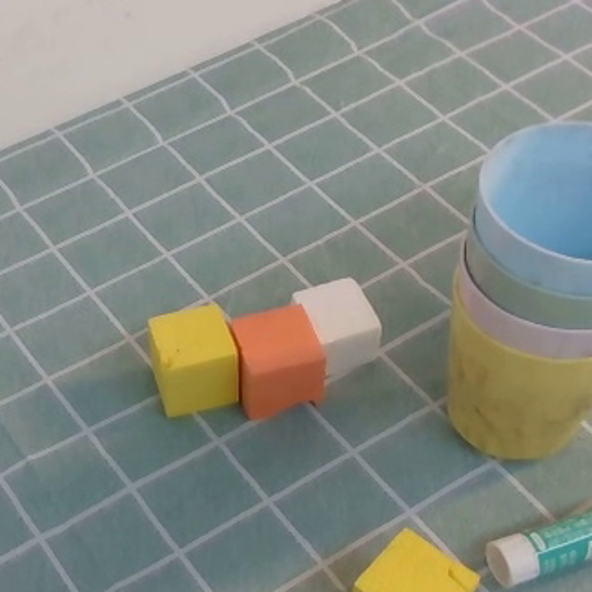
Input: Suppose the blue cup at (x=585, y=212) is to be moved into the orange block at (x=281, y=352)'s column of the photo. Is the needed shift toward the right?
Output: no
Input: A curtain drawn across the picture starting from the left side would cover which first, the orange block at (x=281, y=352) or the blue cup?
Output: the orange block
